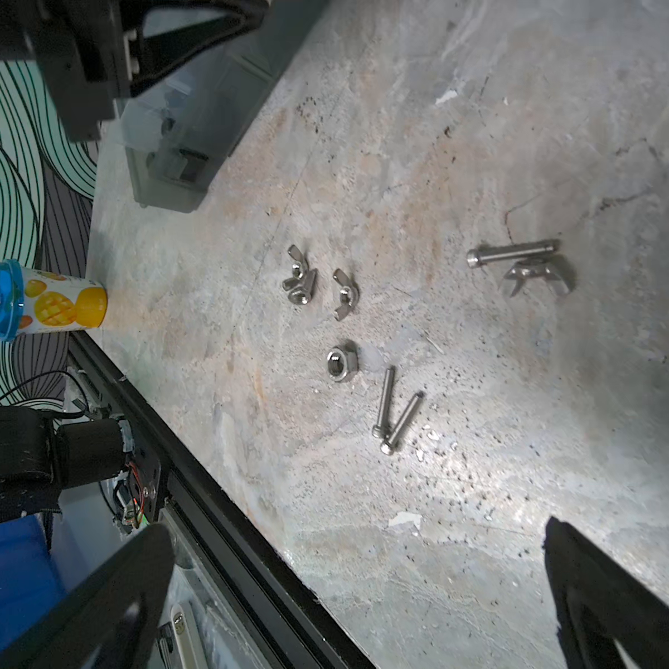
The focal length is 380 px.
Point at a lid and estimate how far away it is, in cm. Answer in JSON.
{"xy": [2, 277], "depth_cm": 43.9}
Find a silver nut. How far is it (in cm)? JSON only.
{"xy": [340, 358], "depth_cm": 22.8}
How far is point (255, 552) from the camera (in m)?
0.279
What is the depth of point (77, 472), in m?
0.382
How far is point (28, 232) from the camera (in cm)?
57.8
